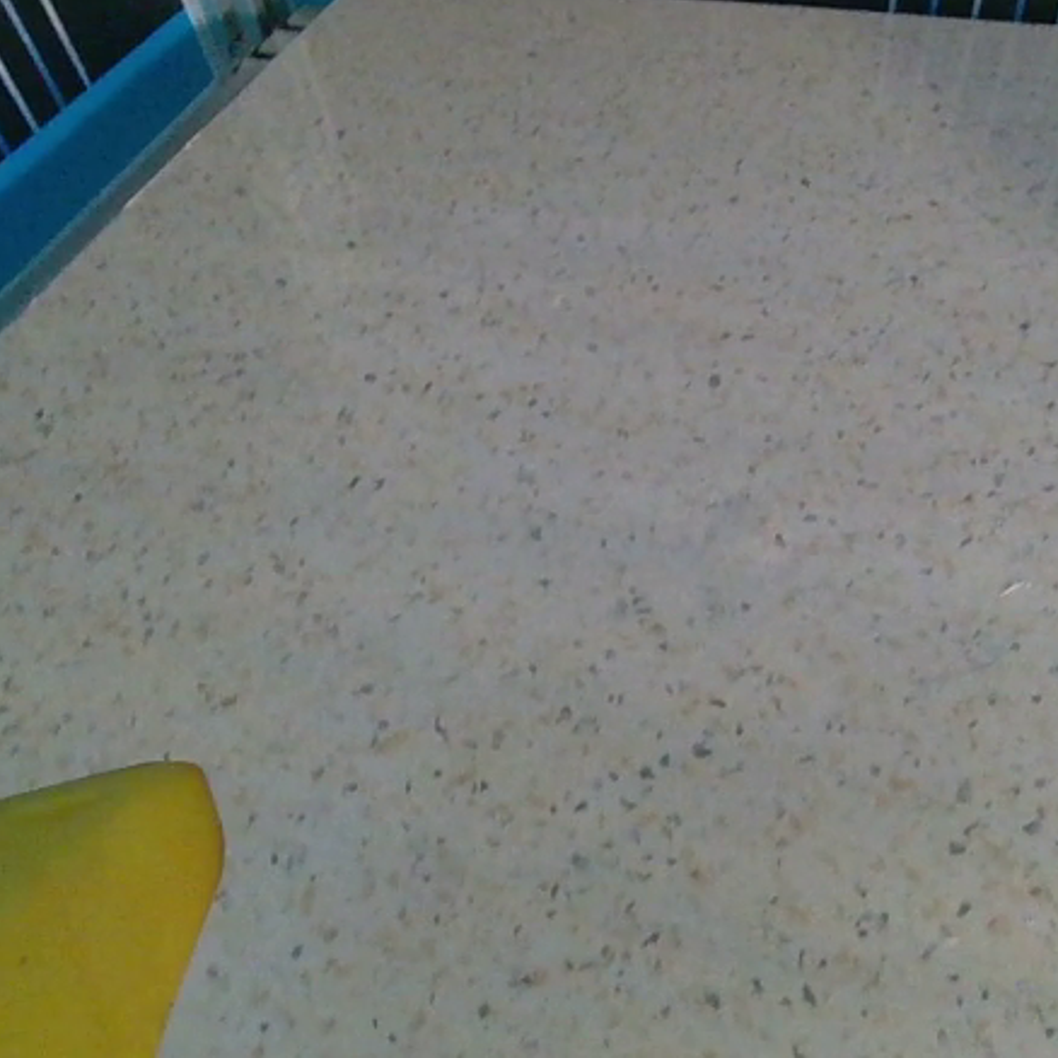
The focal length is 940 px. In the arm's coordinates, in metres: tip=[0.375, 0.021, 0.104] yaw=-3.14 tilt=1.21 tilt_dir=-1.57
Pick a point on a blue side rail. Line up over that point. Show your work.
Blue side rail: pixel (27, 225)
Where the gripper would land: (678, 1033)
Gap right in the image ≈ -0.273 m
Gap up in the image ≈ 0.294 m
Image right, in the arm's axes = (cos(yaw), sin(yaw)) = (cos(-3.14), sin(-3.14)) = (-1.000, -0.002)
Image up, in the arm's axes = (-sin(yaw), cos(yaw)) = (0.002, -1.000)
Move = gap right × image right + gap up × image up = -0.273 × (-1.000, -0.002) + 0.294 × (0.002, -1.000) = (0.274, -0.293) m
New position = tip + move = (0.375, 0.021) + (0.274, -0.293) = (0.649, -0.272) m
Distance to move = √(0.274² + (-0.293)²) = 0.401 m
Lined up before the move (within 0.02 m)? 0.401 ≥ 0.02, so no
